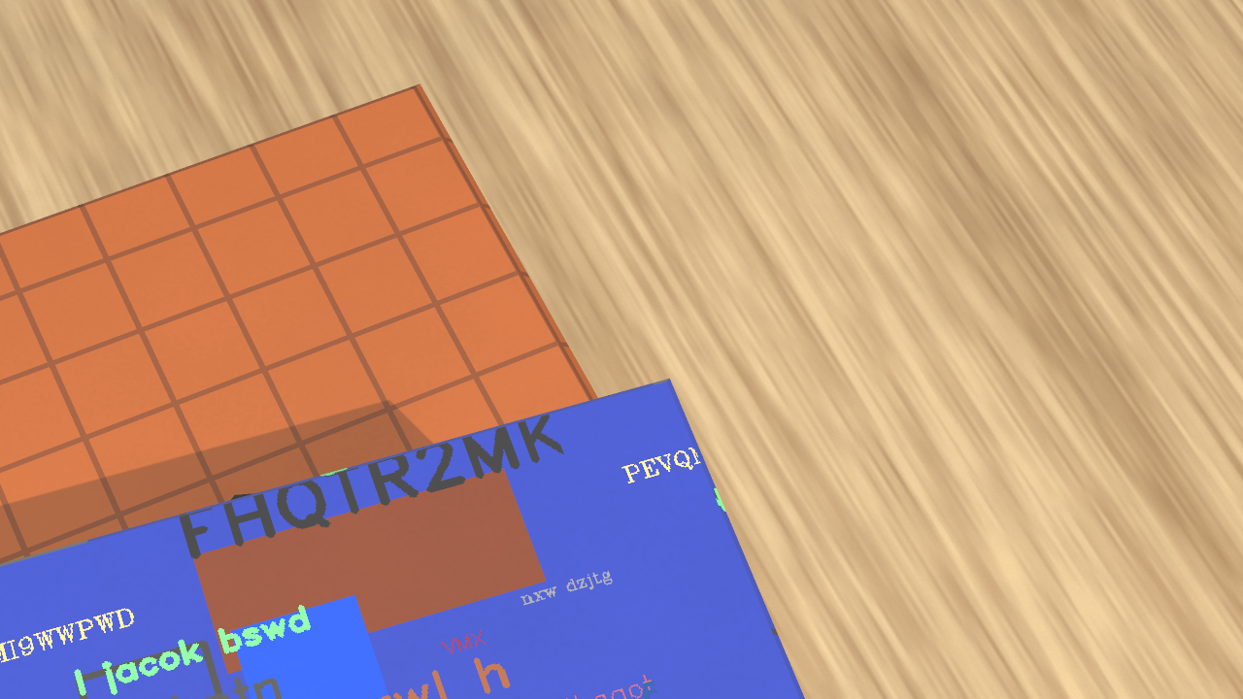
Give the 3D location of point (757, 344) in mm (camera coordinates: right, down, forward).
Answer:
(63, -2, 1218)

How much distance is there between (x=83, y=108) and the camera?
126.9 cm

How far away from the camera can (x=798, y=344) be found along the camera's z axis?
1.219 meters

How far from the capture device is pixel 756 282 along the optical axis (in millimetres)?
1236

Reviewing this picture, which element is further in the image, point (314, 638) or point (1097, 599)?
point (1097, 599)

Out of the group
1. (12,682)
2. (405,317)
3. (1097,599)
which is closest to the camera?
(12,682)

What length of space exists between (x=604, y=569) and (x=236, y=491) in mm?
111

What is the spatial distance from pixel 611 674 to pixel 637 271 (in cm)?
92.0

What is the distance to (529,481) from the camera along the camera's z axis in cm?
33.3

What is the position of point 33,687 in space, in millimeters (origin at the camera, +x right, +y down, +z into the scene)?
(-70, 40, 314)

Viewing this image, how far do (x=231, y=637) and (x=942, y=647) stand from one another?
847mm

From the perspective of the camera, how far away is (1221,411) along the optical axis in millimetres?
1212

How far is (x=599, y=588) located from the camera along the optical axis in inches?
12.81

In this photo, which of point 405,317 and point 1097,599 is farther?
point 1097,599

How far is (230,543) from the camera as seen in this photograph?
326mm

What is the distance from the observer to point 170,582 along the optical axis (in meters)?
0.323

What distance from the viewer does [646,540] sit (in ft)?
1.081

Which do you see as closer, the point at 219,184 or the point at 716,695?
the point at 716,695

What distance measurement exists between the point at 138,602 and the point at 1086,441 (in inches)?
36.18

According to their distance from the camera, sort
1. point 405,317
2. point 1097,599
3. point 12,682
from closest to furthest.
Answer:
point 12,682 < point 405,317 < point 1097,599

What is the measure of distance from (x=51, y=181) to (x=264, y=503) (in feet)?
3.112

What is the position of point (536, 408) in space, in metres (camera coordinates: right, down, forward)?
(-0.014, 0.010, 0.432)

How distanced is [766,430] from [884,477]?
5.7 centimetres
